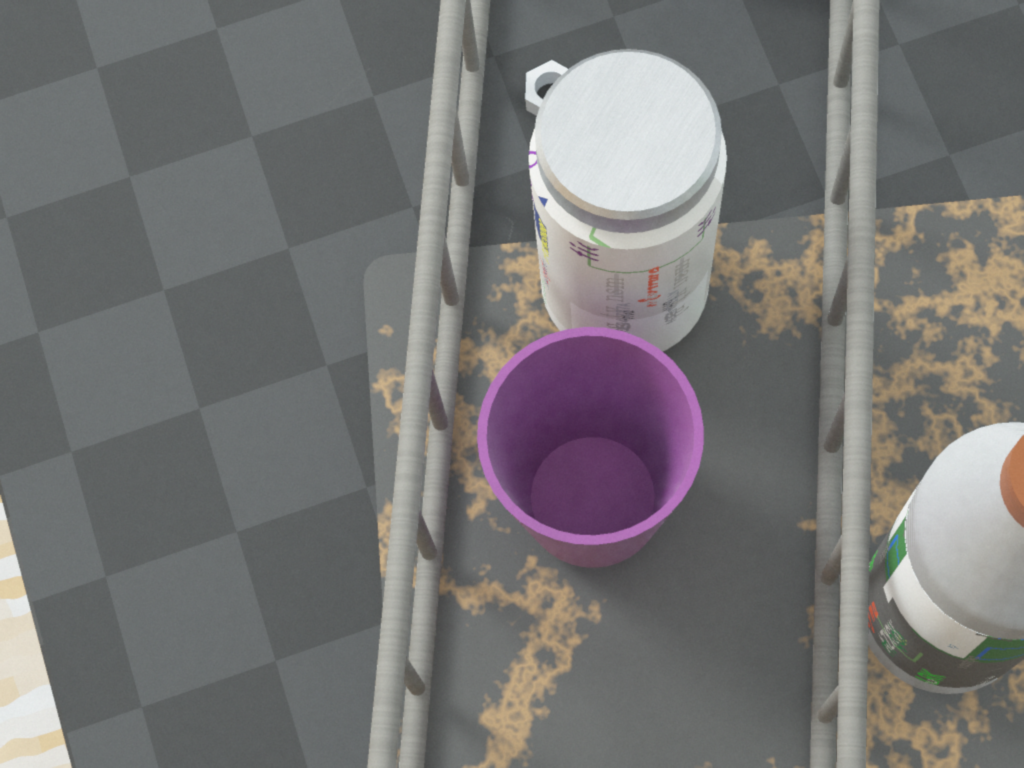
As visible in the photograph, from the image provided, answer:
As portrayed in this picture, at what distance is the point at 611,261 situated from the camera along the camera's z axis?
597mm

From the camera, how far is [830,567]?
635 mm

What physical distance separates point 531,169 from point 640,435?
0.390 ft

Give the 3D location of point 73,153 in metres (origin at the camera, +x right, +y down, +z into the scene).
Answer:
(-0.173, -0.091, 0.737)

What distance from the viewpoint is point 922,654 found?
0.607m

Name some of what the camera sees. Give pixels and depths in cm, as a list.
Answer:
- cup (590, 442): 68.4 cm

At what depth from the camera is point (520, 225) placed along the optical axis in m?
0.718

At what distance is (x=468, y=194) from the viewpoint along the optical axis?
71.1 centimetres

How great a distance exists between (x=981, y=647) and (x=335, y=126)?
1.071 feet

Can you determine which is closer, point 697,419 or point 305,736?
point 697,419

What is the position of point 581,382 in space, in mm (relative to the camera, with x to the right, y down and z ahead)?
(24, -1, 641)

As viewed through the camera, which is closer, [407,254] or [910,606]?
[910,606]

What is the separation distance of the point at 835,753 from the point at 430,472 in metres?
0.174

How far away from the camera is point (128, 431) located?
27.61 inches

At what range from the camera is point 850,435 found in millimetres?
591

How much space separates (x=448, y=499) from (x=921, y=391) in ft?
0.587

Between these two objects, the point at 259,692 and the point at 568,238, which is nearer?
the point at 568,238

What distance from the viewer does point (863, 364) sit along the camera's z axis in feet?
1.959
